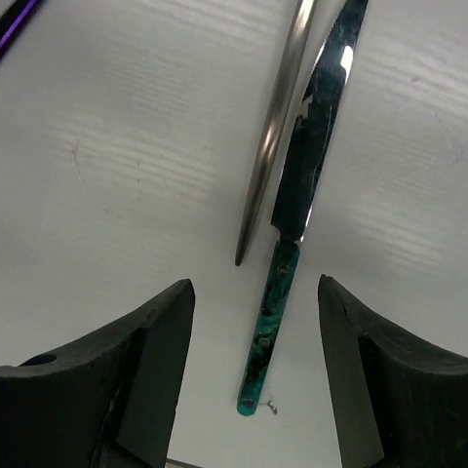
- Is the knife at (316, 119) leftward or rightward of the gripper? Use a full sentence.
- Compared with the jaws, the knife at (316, 119) is off to the right.
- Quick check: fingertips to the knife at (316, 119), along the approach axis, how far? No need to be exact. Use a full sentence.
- Along where the gripper points, the separation between its tips and the knife at (316, 119) is 7 centimeters.
